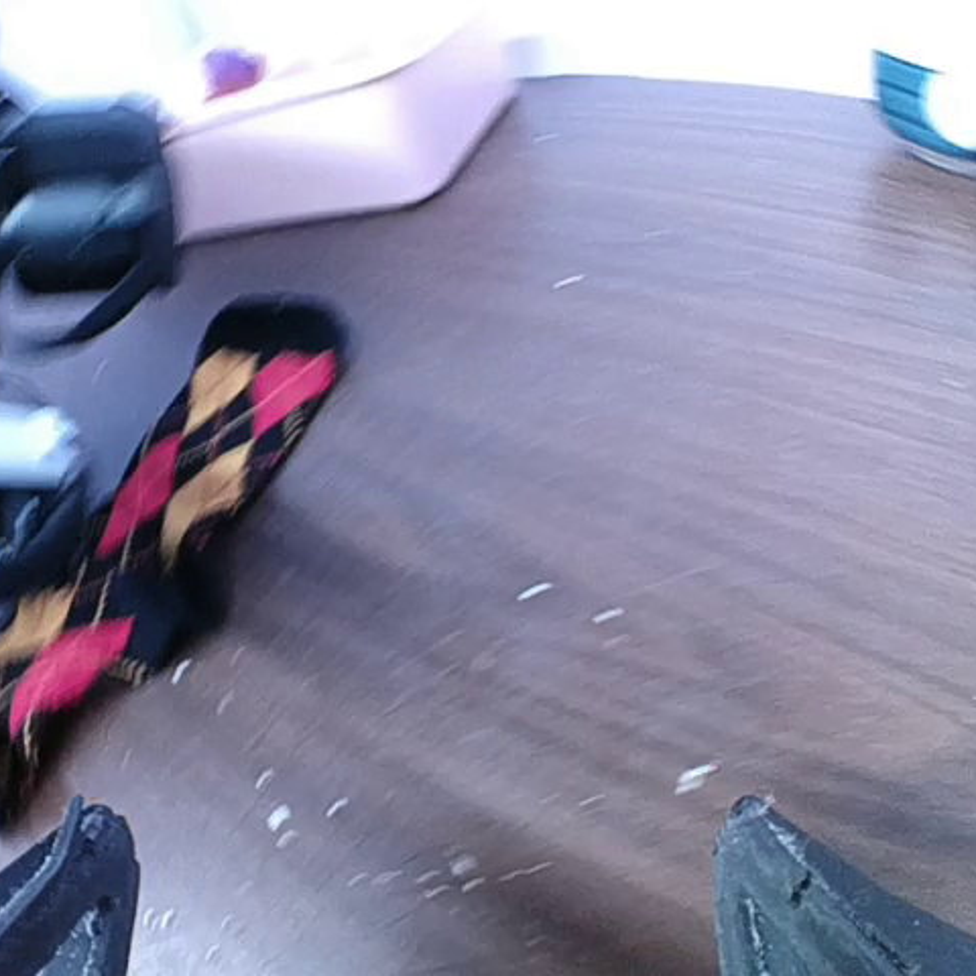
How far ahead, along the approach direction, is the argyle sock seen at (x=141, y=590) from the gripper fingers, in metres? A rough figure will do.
Around 0.12m
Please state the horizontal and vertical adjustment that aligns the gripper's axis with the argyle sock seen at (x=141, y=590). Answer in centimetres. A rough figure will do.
9cm left, 3cm down
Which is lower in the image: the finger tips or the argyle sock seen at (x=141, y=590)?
The finger tips
